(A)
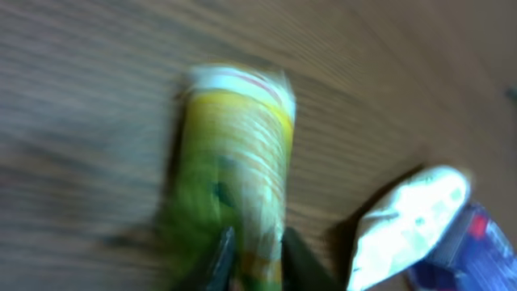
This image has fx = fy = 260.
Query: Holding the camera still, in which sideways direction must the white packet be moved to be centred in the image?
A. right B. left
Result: B
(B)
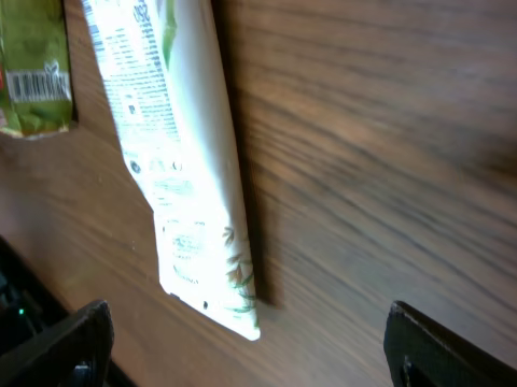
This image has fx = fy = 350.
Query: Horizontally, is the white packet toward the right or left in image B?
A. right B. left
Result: B
